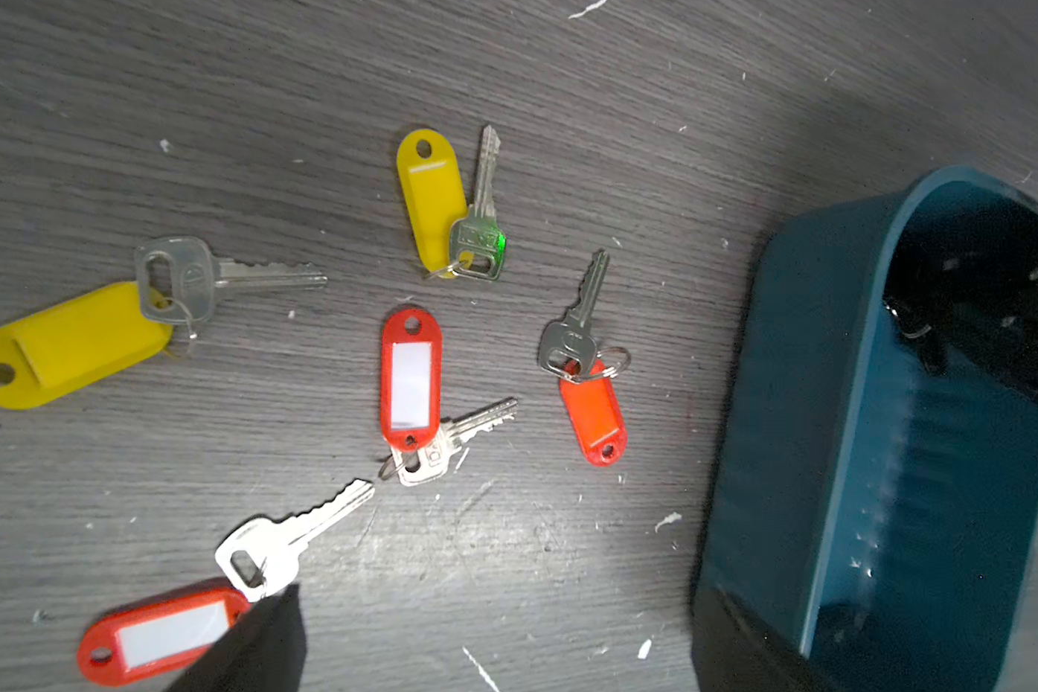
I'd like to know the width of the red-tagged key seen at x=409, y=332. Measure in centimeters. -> About 2.2 centimeters, judging by the image.
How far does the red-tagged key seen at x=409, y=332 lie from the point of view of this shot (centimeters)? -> Around 18.3 centimeters.
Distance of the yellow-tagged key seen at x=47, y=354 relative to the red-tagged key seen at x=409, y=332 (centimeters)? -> It's about 10.5 centimeters.
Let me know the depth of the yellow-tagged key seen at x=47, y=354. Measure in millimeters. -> Roughly 140 millimeters from the viewpoint.
